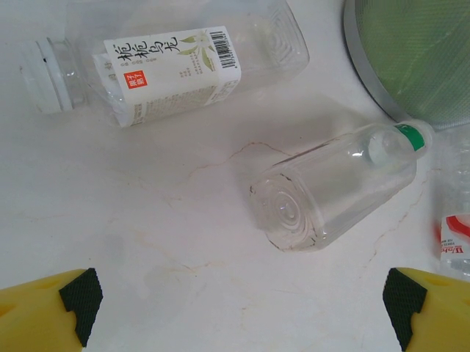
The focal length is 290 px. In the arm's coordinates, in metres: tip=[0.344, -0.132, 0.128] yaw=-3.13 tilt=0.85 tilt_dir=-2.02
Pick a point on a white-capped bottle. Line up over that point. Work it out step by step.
White-capped bottle: at (172, 61)
Going straight down, the gripper lands at: (164, 272)
Error right in the picture ~ -0.015 m, ignoring height (the point only appears right of the landing spot because of the viewpoint)
Error up in the picture ~ 0.123 m
Picture right, in the arm's axes = (cos(yaw), sin(yaw)) = (cos(-3.13), sin(-3.13)) = (-1.000, -0.012)
Picture up, in the arm's axes = (-sin(yaw), cos(yaw)) = (0.012, -1.000)
Move = error right * picture right + error up * picture up = -0.015 * (-1.000, -0.012) + 0.123 * (0.012, -1.000) = (0.016, -0.123) m
New position = tip + move = (0.344, -0.132) + (0.016, -0.123) = (0.360, -0.255) m
Distance to move = sqrt(0.016**2 + (-0.123)**2) = 0.124 m
Lined up to begin with (within 0.02 m)? 0.124 >= 0.02, so no
